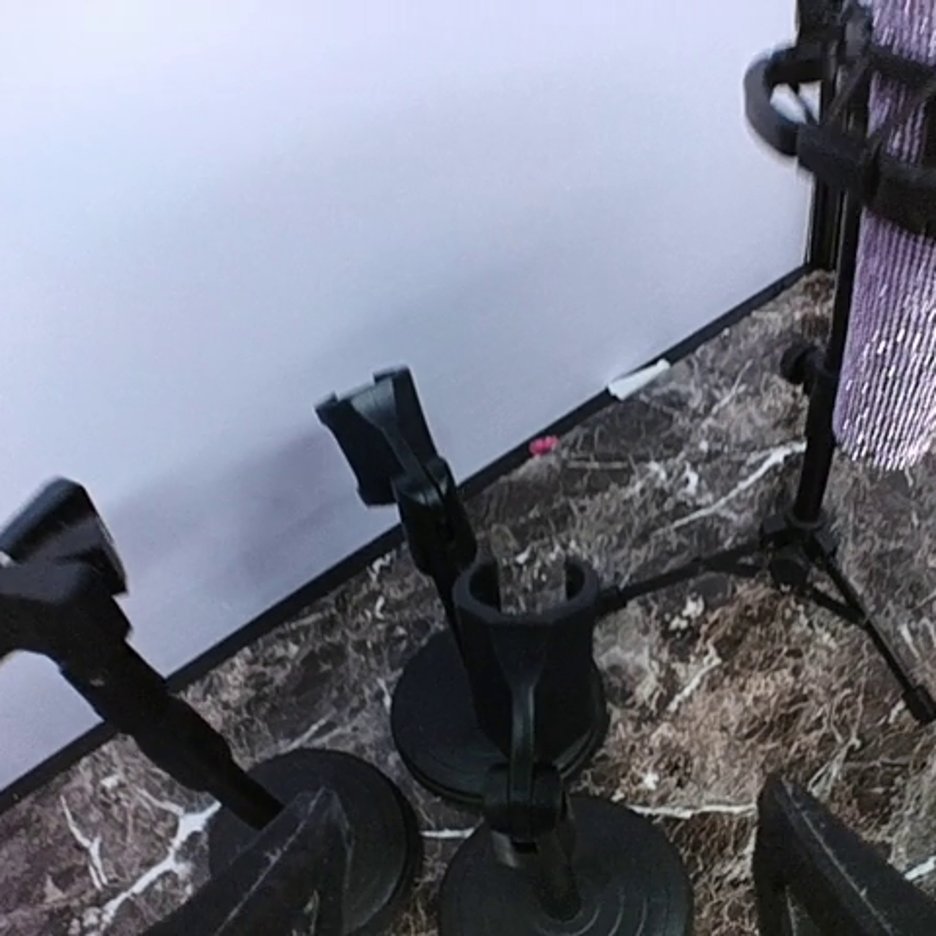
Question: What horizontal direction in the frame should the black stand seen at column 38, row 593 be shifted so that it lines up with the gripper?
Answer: Right

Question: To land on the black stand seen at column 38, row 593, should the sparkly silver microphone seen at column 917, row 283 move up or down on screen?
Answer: Down

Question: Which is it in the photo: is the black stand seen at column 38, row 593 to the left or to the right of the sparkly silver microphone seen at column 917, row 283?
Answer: Left

